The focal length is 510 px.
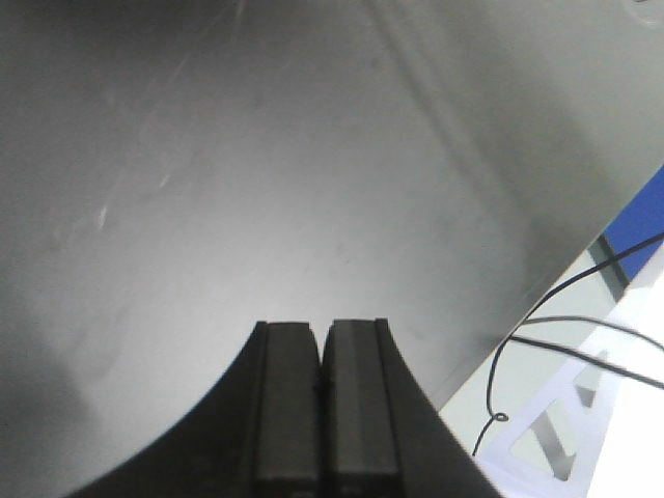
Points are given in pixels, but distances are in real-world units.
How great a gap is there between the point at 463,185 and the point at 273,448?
0.967 feet

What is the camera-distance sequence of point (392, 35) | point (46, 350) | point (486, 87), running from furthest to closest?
1. point (486, 87)
2. point (392, 35)
3. point (46, 350)

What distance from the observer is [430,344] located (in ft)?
0.965

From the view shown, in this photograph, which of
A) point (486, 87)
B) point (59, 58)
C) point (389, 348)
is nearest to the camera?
point (389, 348)

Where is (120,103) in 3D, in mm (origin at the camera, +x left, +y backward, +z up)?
(93, -242, 58)

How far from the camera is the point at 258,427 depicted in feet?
0.257

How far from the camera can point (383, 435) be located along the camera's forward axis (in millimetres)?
78

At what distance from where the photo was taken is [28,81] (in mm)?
224

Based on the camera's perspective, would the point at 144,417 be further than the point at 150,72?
No

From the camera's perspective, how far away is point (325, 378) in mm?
95

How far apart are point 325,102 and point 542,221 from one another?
187 mm

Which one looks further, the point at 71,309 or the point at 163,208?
the point at 163,208

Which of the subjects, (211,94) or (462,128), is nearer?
(211,94)

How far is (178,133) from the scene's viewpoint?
0.253m

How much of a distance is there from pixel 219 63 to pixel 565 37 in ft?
1.119

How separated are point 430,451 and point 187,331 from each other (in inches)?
6.80

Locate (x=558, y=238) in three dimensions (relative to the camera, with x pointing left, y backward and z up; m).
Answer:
(-0.176, -0.380, -0.009)

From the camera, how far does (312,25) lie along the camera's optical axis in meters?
0.318

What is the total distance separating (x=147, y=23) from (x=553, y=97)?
326 mm

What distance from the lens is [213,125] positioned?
26.4 cm

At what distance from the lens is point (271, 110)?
0.934 ft

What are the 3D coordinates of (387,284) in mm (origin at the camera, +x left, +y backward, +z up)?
(-39, -291, -33)

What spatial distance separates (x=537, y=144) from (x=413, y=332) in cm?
20.1
